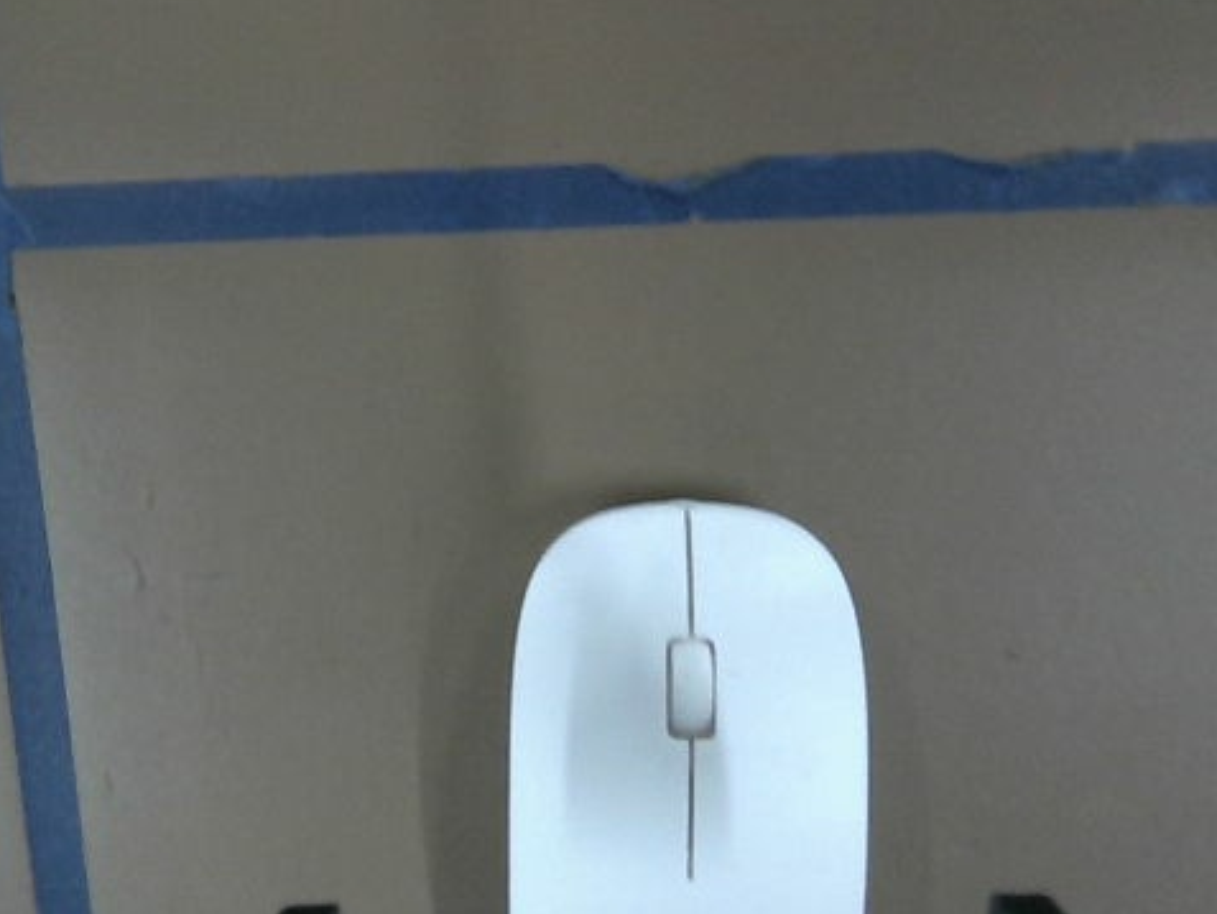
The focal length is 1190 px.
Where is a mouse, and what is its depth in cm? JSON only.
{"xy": [687, 688], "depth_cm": 19.3}
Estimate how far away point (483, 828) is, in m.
0.21
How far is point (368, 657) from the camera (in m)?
0.21
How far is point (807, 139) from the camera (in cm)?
19.1
